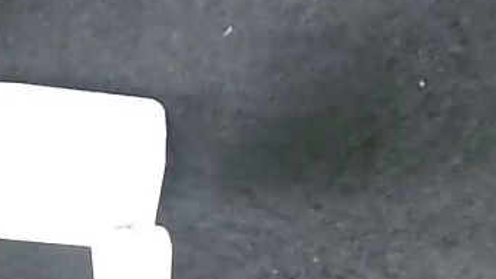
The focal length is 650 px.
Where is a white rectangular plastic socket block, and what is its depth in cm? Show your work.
Location: (17, 160)
Endpoints: (16, 240), (33, 86)
Size in the image = √((33 - 16)² + (240 - 86)²) = 155 px
True size ≈ 3.3 cm
Distance = focal length × true size / size in the image = 650 × 3.3 / 155 = 13.8 cm
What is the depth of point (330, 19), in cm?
12.7
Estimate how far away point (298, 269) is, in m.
0.17
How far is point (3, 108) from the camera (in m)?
0.13
